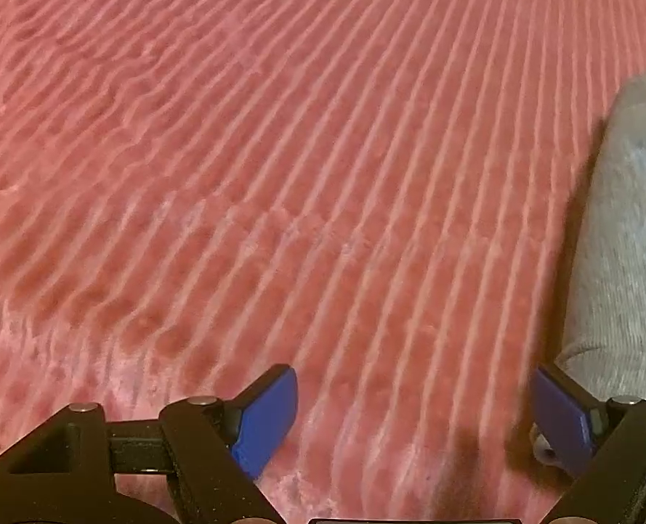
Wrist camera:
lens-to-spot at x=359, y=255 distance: 23.8 cm
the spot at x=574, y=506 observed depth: 6.4 cm
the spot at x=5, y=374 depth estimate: 16.9 cm
